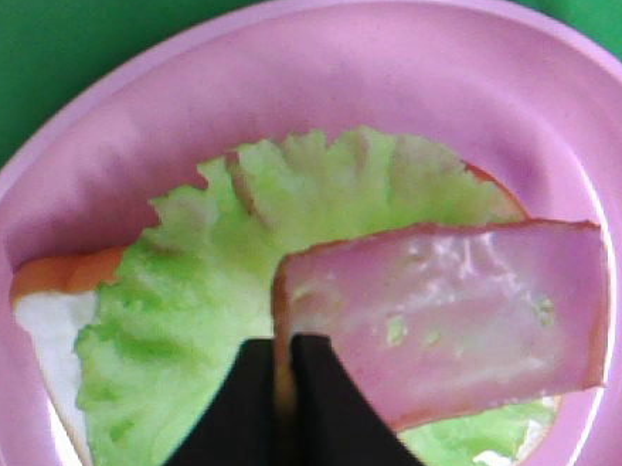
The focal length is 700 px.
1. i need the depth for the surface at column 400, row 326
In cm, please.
15.4 cm
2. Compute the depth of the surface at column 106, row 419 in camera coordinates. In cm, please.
15.9 cm
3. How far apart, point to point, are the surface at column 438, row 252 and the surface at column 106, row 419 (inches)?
3.3 in
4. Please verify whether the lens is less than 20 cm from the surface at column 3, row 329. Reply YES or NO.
YES
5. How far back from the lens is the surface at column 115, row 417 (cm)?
15.9 cm
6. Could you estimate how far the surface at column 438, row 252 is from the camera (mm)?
155 mm
